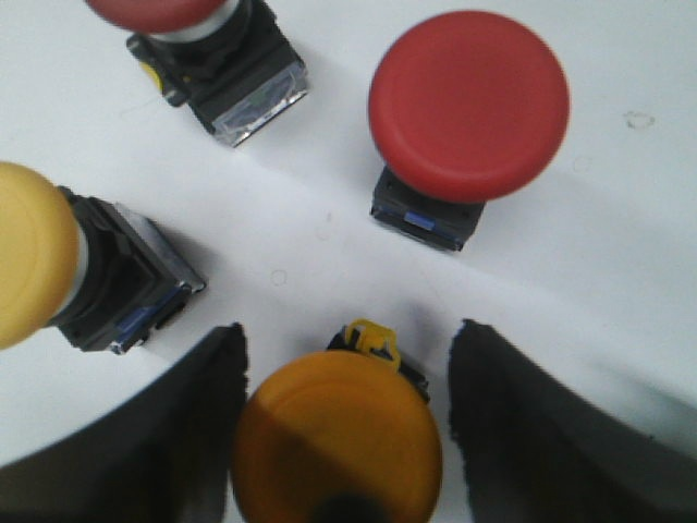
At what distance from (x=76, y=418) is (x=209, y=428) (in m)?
0.104

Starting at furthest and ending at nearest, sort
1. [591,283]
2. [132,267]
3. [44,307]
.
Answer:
[591,283] → [132,267] → [44,307]

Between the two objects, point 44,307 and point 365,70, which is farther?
point 365,70

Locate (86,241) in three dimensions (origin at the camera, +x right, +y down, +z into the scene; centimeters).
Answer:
(-5.7, 0.1, 11.6)

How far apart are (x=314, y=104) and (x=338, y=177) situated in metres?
0.027

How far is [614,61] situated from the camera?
7.09 inches

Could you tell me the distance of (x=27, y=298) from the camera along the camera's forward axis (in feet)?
0.335

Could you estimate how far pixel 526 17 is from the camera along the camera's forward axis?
0.185 meters

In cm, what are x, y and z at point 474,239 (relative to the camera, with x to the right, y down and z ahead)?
(4.1, 0.1, 17.4)

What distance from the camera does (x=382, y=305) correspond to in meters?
0.172

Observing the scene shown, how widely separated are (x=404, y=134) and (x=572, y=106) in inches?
4.01

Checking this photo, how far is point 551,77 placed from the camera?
0.336 ft

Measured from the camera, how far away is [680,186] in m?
0.172

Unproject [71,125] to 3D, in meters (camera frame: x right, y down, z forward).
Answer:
(-0.097, -0.039, 0.188)

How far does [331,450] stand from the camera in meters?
0.095

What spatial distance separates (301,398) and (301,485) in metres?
0.015

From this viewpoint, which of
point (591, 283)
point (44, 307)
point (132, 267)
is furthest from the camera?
point (591, 283)

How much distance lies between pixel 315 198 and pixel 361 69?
1.89 inches

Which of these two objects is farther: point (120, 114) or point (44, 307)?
point (120, 114)

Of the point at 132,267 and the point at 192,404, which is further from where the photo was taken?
the point at 132,267

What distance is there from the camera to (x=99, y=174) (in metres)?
0.185

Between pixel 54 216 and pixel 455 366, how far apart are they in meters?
0.088

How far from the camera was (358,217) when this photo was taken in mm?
177
